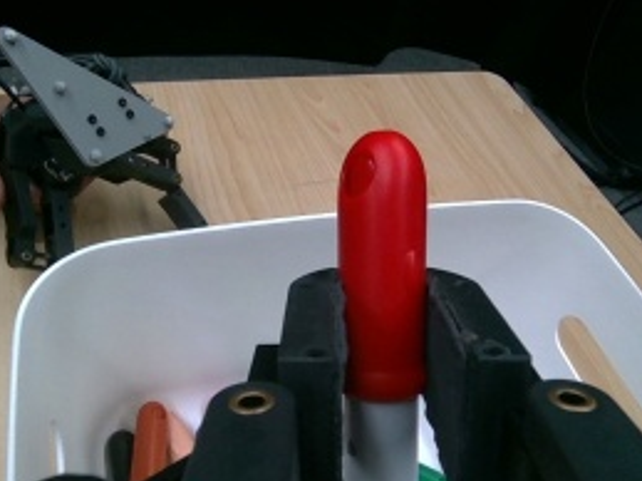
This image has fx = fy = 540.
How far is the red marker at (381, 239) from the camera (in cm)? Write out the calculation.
Actual span ≈ 4.7 cm
Endpoints: (381, 132), (381, 400)
Span in the image = 400 − 132 = 268 px
Distance = focal length × actual span / span in the image = 540 × 4.7 / 268 = 9.5 cm
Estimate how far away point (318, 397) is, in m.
0.074
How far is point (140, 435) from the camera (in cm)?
27.5
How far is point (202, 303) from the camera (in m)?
0.253
